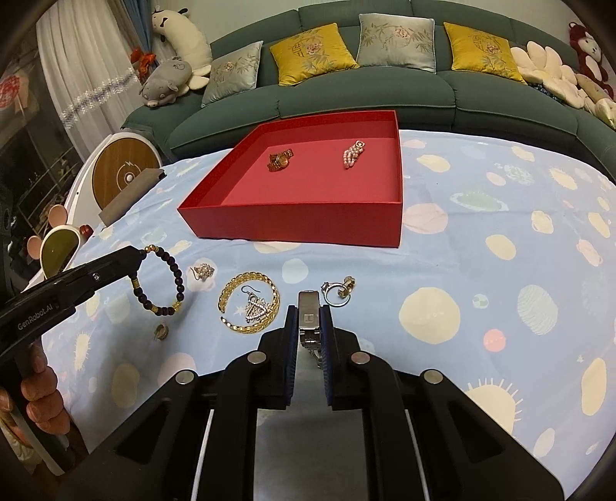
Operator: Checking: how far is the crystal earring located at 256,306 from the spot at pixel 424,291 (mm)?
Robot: 139 mm
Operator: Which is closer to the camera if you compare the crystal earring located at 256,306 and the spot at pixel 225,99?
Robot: the crystal earring located at 256,306
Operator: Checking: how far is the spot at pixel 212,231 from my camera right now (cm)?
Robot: 25.9 cm
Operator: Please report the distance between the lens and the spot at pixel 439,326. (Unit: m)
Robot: 0.145 m
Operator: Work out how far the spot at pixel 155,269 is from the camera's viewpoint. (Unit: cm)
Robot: 26.5 cm
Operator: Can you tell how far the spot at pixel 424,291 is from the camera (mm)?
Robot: 167 mm
